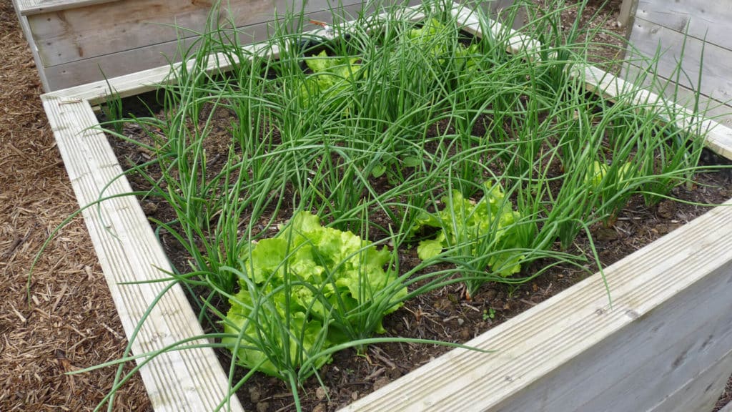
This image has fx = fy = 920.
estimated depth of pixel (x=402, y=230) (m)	1.70
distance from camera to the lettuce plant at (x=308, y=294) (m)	1.49
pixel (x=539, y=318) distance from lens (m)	1.45
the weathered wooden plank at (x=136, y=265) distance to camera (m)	1.57
